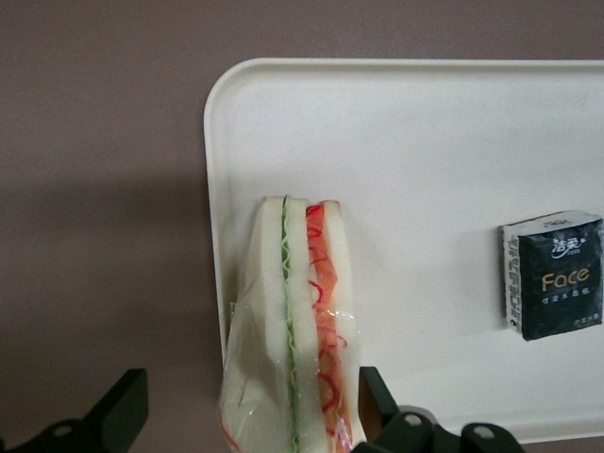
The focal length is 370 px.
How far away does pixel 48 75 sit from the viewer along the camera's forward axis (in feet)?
0.652

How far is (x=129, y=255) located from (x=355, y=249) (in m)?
0.141

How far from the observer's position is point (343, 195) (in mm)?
226

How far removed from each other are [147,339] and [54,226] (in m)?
0.089

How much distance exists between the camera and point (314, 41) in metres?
0.206

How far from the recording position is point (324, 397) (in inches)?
6.16

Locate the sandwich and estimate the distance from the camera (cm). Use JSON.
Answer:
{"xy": [302, 311], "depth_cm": 16.7}

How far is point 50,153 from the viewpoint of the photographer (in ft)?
0.681

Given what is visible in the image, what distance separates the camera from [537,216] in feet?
0.789

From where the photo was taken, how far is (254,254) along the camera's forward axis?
186 mm

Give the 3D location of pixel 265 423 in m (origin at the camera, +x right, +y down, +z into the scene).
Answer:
(-0.016, 0.081, 0.154)

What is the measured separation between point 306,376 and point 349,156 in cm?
12.8

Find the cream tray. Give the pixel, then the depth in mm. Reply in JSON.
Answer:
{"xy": [426, 142], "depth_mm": 223}

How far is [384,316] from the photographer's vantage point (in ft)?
0.813

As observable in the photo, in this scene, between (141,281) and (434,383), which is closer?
(141,281)

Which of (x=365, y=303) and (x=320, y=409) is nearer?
(x=320, y=409)

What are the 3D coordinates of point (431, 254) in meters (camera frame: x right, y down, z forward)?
(0.084, 0.015, 0.240)

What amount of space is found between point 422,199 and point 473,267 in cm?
6.1

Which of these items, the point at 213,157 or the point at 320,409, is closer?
the point at 320,409
